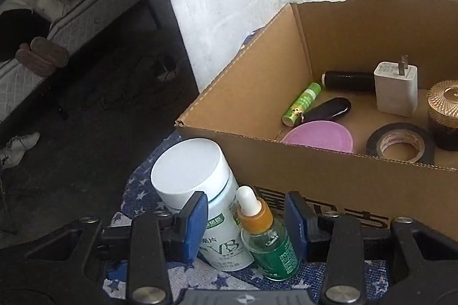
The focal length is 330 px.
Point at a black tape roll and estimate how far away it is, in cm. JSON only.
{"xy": [401, 132], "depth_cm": 28.7}
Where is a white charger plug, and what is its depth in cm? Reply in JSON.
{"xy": [396, 80], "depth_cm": 29.7}
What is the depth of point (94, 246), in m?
0.07
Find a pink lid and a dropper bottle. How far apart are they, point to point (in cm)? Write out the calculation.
Pink lid: at (321, 134), depth: about 30.7 cm
Dropper bottle: at (265, 237), depth: about 20.7 cm
Gap in the image plane: about 8.5 cm
Depth gap = 30.7 - 20.7 = 10.0 cm
Straight-line distance = sqrt(gap in the image plane^2 + depth gap^2) = sqrt(8.5^2 + 10.0^2) = 13.1 cm
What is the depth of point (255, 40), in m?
0.30
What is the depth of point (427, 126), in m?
0.30
